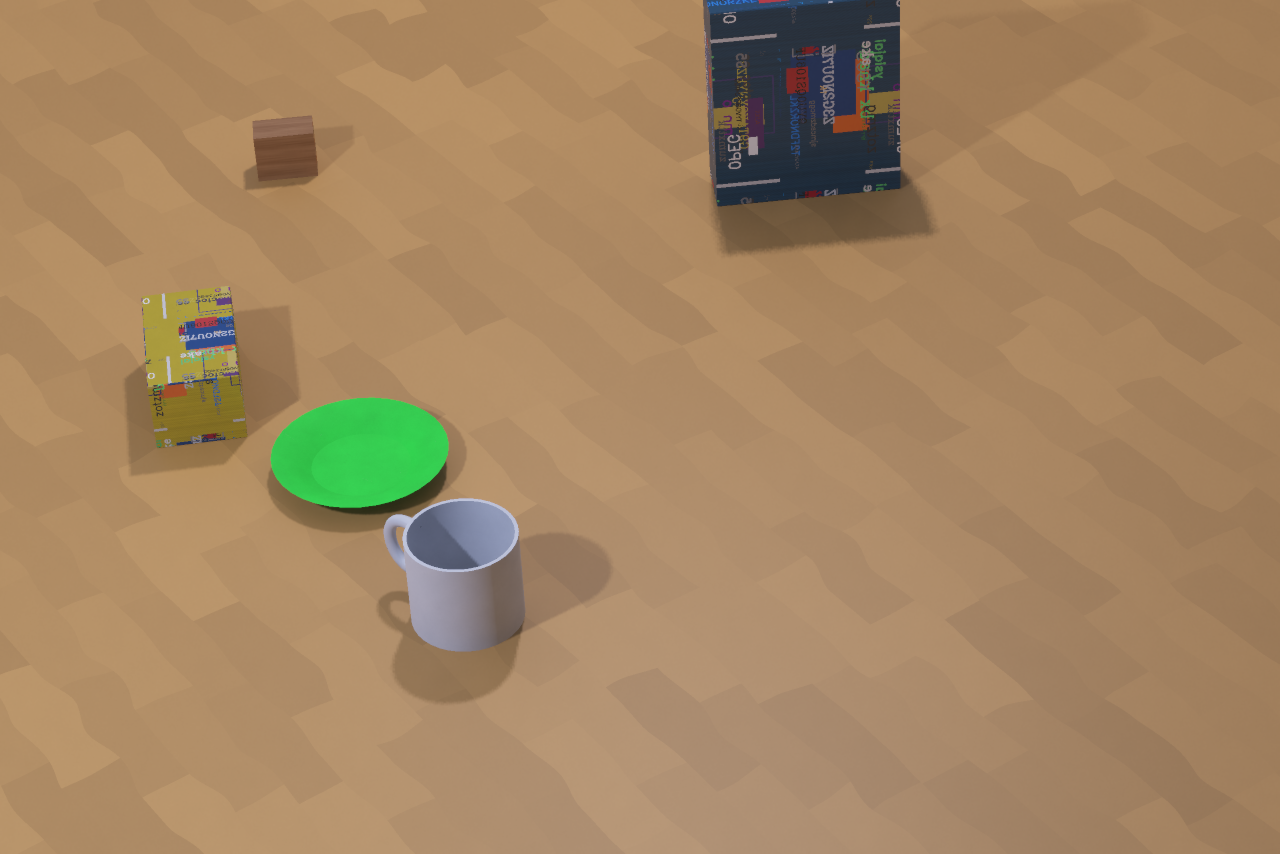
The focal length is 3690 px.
* **estimated depth of the block located at (285, 148):** 3.42 m
* **distance camera to the mug located at (461, 573):** 2.85 m
* **measured depth of the box located at (193, 367):** 3.10 m
* **point (915, 31) depth estimate:** 3.59 m
* **camera range to the plate located at (359, 452):** 3.10 m
